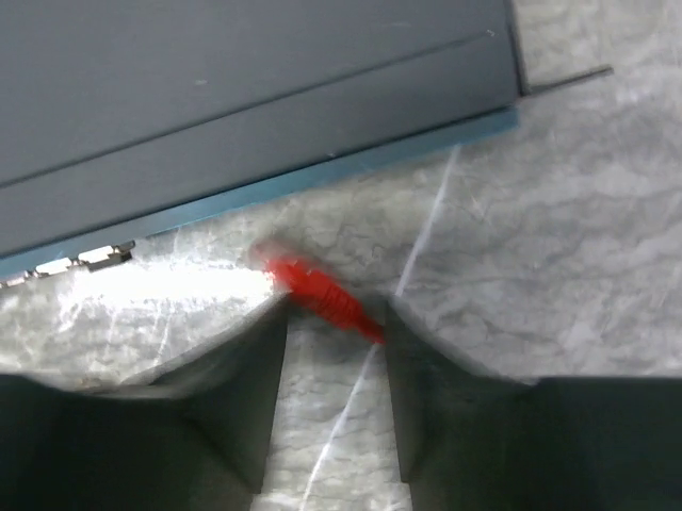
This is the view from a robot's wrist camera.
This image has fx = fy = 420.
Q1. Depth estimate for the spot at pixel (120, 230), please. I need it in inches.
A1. I'd estimate 4 in.

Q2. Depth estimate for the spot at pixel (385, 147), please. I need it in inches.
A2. I'd estimate 4 in.

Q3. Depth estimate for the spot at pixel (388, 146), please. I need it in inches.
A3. I'd estimate 4 in.

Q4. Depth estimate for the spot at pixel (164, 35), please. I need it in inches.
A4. I'd estimate 3 in.

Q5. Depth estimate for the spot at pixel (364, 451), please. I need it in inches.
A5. I'd estimate 7 in.

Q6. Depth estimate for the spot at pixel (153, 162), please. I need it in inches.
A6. I'd estimate 4 in.

